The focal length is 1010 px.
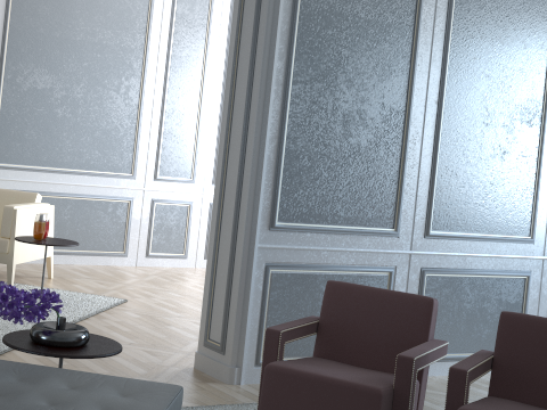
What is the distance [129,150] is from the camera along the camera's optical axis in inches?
332

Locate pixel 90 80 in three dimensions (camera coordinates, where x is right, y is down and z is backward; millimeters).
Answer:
(-1499, -1021, -8160)

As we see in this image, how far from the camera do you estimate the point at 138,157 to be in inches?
334

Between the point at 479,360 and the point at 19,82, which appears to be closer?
the point at 479,360

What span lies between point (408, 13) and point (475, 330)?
5.92 ft

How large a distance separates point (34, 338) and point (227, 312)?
1589 mm

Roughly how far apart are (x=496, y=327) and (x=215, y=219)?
1832mm

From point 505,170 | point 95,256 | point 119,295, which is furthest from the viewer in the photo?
point 95,256

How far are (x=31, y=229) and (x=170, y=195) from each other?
76.0 inches

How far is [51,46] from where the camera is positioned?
26.0ft

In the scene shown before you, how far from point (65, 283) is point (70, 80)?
1.76m

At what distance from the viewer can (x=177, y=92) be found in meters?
8.63

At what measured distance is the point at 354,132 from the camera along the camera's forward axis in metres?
5.11

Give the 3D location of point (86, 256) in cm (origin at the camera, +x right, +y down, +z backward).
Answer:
(-155, 43, -831)

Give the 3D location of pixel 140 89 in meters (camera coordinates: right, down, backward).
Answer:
(-1.12, -0.97, -8.43)

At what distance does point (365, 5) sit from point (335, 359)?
1.90m

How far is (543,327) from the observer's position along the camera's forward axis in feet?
12.3

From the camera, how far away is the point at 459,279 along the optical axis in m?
5.63

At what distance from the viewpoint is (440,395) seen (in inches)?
203

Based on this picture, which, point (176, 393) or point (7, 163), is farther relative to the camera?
point (7, 163)

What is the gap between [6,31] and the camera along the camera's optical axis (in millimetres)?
7687

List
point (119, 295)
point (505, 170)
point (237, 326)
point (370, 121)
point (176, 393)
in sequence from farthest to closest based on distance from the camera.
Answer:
point (119, 295), point (505, 170), point (370, 121), point (237, 326), point (176, 393)

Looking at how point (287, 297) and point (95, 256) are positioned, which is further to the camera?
point (95, 256)
